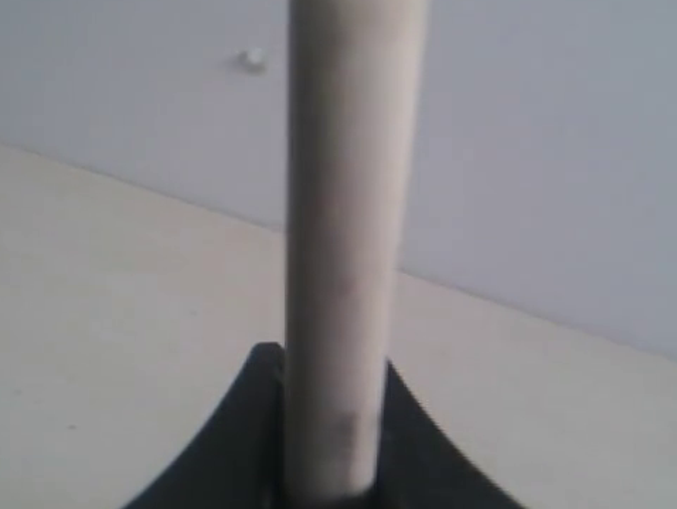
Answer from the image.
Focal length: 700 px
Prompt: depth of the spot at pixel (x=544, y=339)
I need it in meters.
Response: 0.504 m

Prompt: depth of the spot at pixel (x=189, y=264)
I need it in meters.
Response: 0.475 m

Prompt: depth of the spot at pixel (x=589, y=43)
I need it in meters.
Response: 0.400 m

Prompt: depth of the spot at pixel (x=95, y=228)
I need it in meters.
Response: 0.487 m

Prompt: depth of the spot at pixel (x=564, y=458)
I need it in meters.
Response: 0.409 m

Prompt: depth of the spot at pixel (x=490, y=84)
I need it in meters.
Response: 0.433 m

